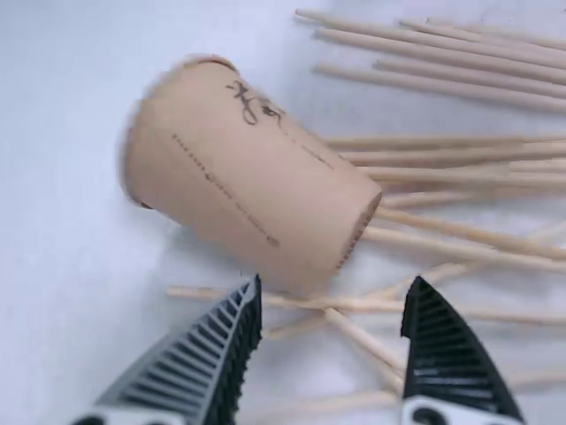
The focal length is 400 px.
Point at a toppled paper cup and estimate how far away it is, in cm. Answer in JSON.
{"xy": [248, 199], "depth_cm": 12.1}
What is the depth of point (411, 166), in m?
0.175
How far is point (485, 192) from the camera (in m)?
0.166
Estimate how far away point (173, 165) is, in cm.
12.7
